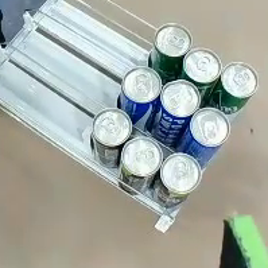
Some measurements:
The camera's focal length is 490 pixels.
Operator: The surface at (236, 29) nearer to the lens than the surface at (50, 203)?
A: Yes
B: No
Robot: B: No
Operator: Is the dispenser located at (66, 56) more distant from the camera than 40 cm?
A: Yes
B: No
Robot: A: Yes
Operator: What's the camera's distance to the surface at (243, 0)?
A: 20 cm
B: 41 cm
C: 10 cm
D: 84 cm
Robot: D: 84 cm
